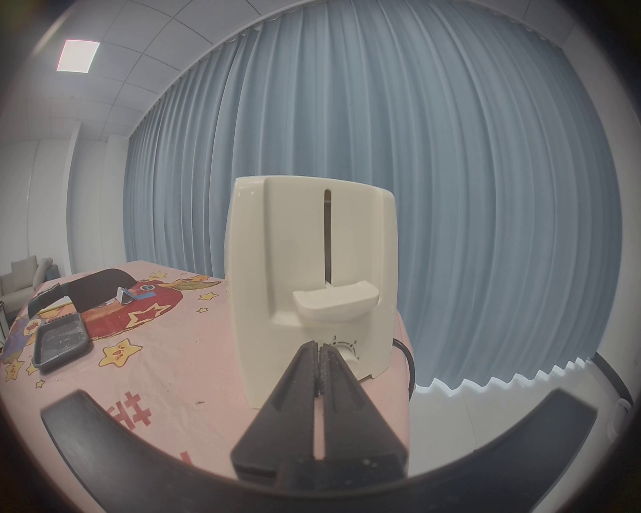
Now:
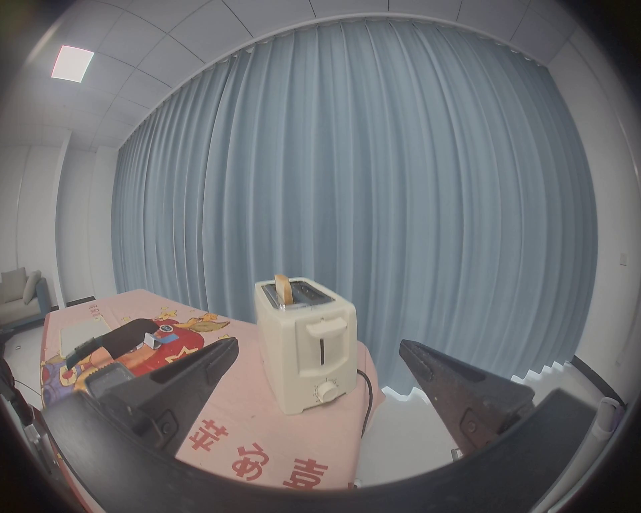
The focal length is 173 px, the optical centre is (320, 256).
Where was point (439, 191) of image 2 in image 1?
[466, 150]
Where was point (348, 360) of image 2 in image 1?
[381, 300]
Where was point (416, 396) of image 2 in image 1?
[437, 389]
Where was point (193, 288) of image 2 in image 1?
[200, 265]
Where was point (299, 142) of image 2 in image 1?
[309, 104]
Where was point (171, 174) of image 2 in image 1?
[179, 152]
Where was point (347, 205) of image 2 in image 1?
[364, 164]
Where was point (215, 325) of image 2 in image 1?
[203, 284]
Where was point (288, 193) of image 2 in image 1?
[298, 155]
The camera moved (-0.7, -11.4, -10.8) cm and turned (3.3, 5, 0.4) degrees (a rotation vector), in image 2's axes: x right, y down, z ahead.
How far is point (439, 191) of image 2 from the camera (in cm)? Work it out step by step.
Same point in image 1: (466, 150)
Lens distortion: too large to triangulate
Estimated depth: about 73.5 cm
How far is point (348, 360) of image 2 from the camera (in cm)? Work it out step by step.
Same point in image 1: (381, 300)
Lens distortion: too large to triangulate
Estimated depth: about 23.0 cm
